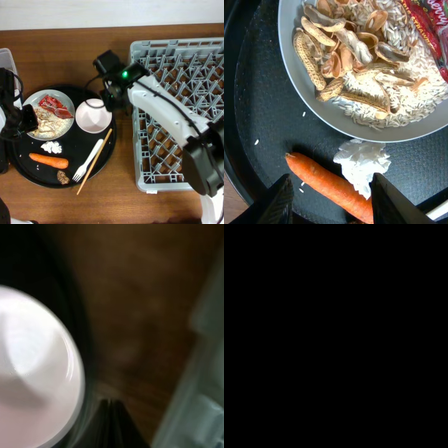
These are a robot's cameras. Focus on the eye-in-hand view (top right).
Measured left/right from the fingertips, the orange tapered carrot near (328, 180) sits 0.5 cm to the left.
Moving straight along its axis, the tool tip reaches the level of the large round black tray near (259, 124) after 9.5 cm.
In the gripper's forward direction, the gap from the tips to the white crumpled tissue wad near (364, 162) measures 6.9 cm.
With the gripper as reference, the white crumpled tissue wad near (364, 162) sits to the right.
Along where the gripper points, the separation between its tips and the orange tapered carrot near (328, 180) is 7.7 cm.
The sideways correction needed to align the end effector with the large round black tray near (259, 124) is 7.0 cm to the left.
